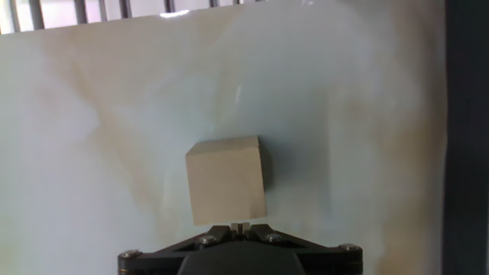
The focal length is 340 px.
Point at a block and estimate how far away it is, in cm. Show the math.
Location: (223, 160)
Endpoints: (188, 185), (261, 176)
Size in pixels = √((261 - 188)² + (185 - 176)²) = 74 px
True size ≈ 5.8 cm
Distance from the camera = focal length · true size / size in pixels = 340 · 5.8 / 74 = 26.6 cm
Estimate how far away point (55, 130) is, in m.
0.33
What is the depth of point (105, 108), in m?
0.32
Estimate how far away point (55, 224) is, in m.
0.34
